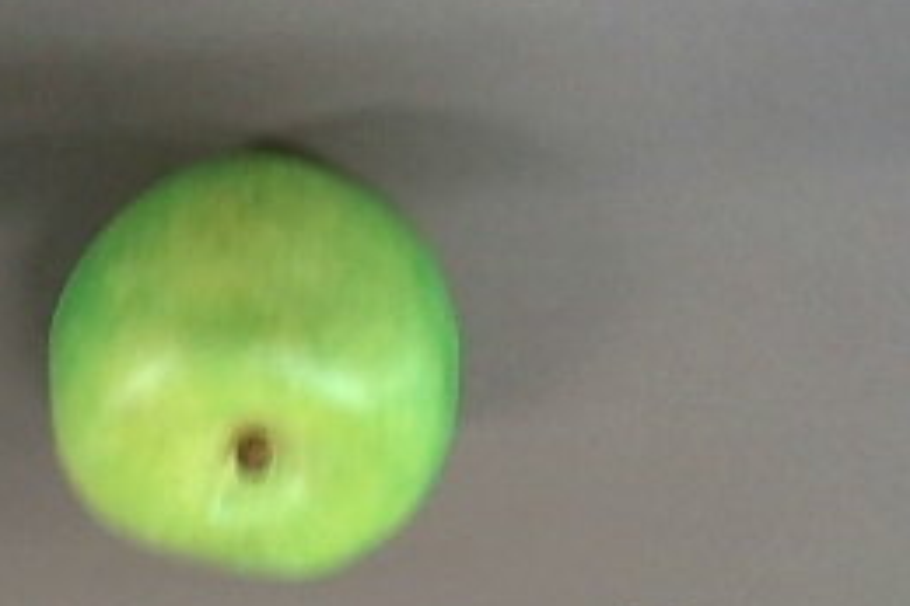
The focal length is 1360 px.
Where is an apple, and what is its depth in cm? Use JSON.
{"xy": [253, 338], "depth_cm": 23.8}
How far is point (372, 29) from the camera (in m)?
0.277
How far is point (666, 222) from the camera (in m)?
0.299
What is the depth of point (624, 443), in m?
0.324
